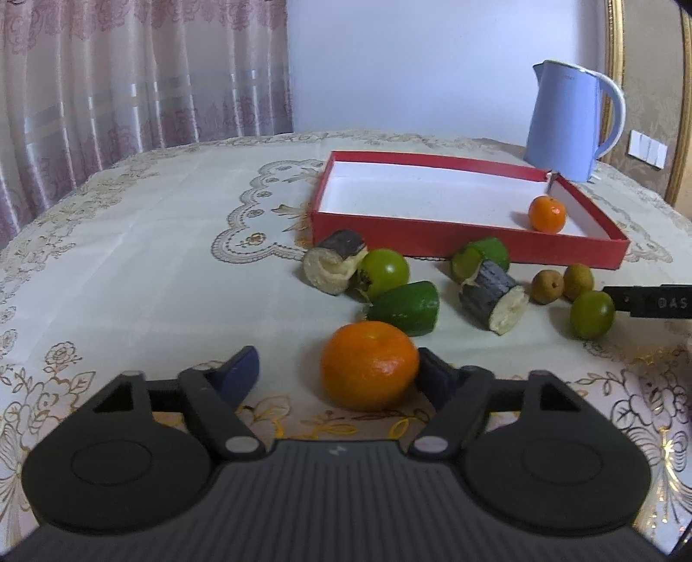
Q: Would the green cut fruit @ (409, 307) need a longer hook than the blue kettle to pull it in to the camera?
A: no
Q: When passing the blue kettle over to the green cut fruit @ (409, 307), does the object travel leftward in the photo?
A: yes
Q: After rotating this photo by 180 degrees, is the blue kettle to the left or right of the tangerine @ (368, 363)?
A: left
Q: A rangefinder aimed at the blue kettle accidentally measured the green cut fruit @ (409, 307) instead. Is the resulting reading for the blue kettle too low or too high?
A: too low
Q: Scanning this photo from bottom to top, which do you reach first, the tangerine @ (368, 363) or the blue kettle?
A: the tangerine
